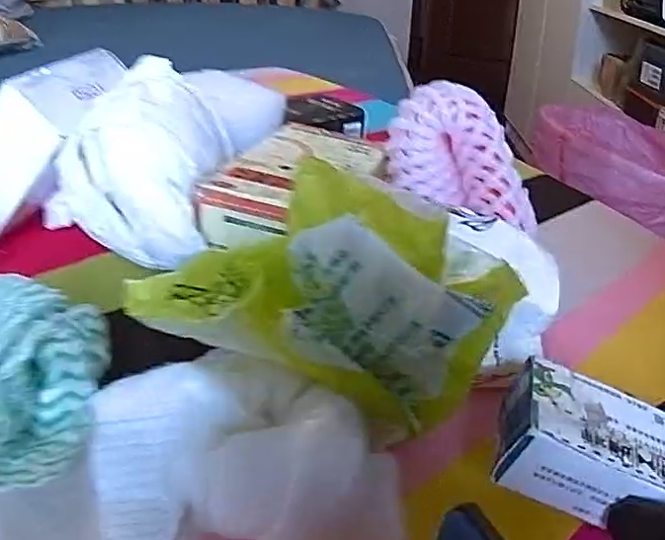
<question>i need the depth for the point at (x=202, y=422)</question>
<answer>approx. 5.3 inches</answer>
<question>the point at (x=194, y=226) further than 10 inches from cam</question>
<answer>no</answer>
<question>Which is at a greater distance from the camera, the point at (x=245, y=111) or the point at (x=660, y=425)?</question>
<answer>the point at (x=245, y=111)</answer>
<question>Camera-to-point at (x=564, y=52) range?</question>
<answer>approx. 88.0 inches</answer>
<question>what depth is the point at (x=292, y=206) at</question>
<answer>approx. 6.4 inches</answer>
<question>Estimate the distance between the camera and the point at (x=41, y=288).</question>
<answer>approx. 6.9 inches</answer>
